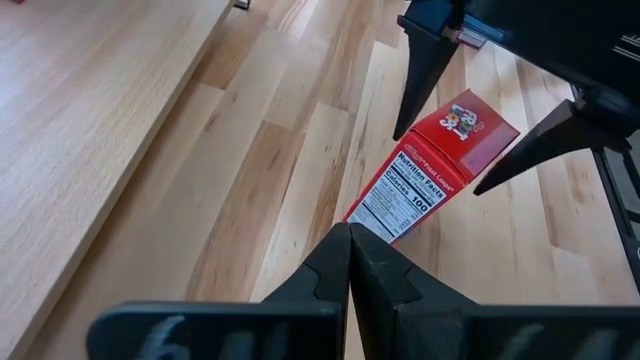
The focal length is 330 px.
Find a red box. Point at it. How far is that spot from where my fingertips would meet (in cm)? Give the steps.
Where the fingertips would meet: pixel (352, 239), depth ≈ 11.0 cm
Red box: pixel (454, 141), depth ≈ 17.9 cm
Ahead = object depth - fingertip depth = 17.9 - 11.0 = 6.9 cm
Right of the fingertips ≈ 6.3 cm
Down from the fingertips ≈ -4.2 cm
Straight-line distance = sqrt(ahead^2 + right^2 + down^2) = sqrt(6.9^2 + 6.3^2 + (-4.2)^2) = 10.2 cm
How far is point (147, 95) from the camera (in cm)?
23.4
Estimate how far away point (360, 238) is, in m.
0.091
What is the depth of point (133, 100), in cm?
22.9
